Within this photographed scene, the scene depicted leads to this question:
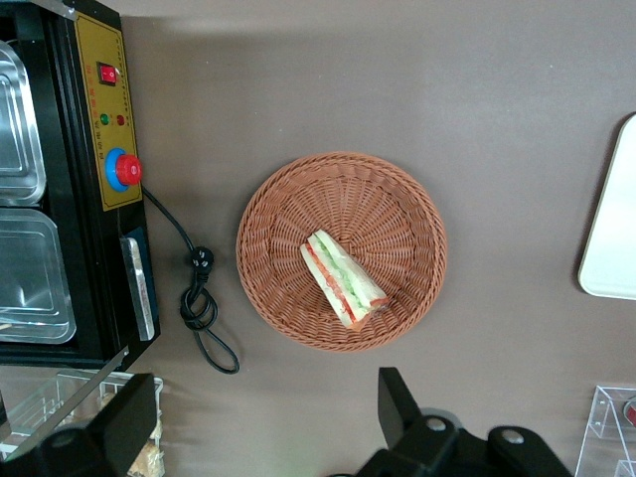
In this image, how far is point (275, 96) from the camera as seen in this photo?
1.769 ft

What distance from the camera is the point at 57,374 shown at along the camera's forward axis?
0.662 metres

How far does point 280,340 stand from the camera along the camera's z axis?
0.641m

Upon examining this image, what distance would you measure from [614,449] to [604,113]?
0.550 meters

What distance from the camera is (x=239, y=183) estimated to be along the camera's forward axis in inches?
22.64

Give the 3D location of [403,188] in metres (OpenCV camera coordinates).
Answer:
(0.111, -0.073, 0.513)

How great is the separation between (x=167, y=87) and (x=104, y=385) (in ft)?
1.676

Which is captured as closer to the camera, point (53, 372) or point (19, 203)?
point (19, 203)

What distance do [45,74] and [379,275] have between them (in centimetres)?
48.0

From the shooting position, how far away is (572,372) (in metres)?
0.617

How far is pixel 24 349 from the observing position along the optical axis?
541 mm

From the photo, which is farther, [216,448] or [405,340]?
[216,448]

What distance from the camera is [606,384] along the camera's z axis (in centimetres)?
61.8

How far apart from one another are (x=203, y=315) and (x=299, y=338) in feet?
0.551

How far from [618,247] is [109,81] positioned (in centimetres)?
73.6

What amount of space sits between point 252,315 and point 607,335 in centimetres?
56.0

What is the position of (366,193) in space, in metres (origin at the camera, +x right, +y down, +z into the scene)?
(0.065, -0.072, 0.551)

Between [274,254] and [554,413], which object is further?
[554,413]

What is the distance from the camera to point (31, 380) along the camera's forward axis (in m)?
0.696

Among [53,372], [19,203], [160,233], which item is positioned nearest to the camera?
[19,203]

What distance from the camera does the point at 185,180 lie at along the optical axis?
0.580 meters

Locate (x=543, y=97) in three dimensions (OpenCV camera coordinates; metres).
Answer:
(0.298, -0.195, 0.513)

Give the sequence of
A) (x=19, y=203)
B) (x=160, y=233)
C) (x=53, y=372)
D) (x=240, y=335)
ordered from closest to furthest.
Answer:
1. (x=19, y=203)
2. (x=160, y=233)
3. (x=240, y=335)
4. (x=53, y=372)
